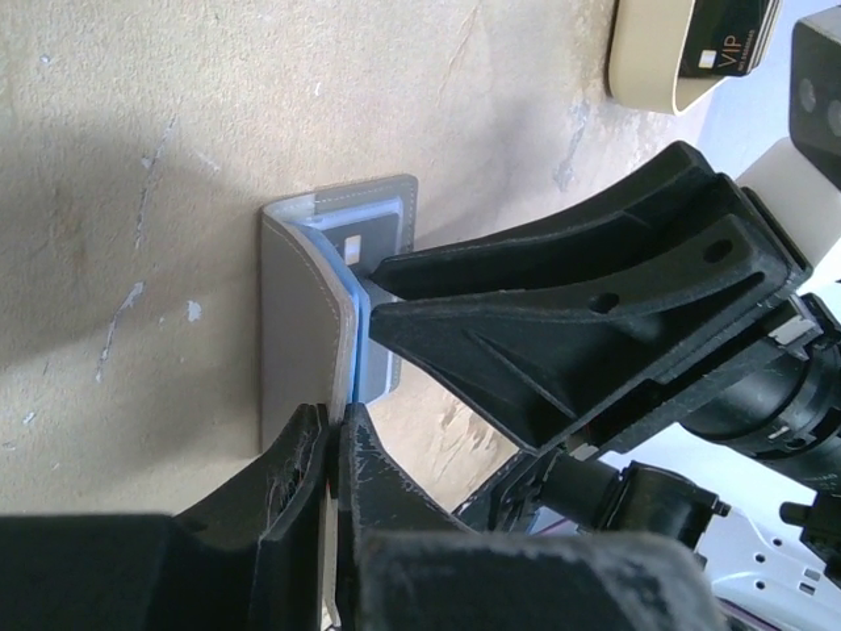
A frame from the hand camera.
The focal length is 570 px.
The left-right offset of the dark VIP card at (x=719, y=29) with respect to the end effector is 0.251 meters to the right.
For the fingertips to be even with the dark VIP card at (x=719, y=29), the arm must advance 0.325 meters.
